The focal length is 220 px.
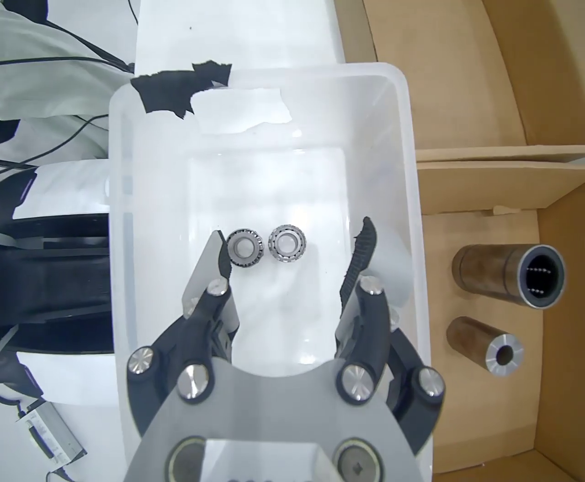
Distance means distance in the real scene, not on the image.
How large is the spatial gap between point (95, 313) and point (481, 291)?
0.731 m

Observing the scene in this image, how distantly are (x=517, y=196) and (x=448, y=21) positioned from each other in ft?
0.748

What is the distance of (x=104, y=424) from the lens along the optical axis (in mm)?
730

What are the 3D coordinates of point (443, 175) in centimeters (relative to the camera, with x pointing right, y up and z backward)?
(12.5, 4.4, -16.5)

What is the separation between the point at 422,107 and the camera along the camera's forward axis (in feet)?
0.751

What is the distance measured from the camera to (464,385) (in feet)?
0.694

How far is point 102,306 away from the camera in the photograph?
0.519 metres

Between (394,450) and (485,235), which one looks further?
(485,235)

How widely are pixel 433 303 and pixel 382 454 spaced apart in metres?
0.218

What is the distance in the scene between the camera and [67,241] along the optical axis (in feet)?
1.885

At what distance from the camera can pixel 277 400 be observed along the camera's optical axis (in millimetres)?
54

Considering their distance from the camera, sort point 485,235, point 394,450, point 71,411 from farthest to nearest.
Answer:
point 71,411
point 485,235
point 394,450

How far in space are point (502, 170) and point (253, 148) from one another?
8.70 inches

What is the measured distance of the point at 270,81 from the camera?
0.463 feet

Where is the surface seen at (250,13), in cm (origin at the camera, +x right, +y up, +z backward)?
(-4.0, 26.0, -24.3)

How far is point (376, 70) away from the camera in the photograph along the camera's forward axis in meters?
0.135

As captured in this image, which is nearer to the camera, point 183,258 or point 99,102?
point 183,258
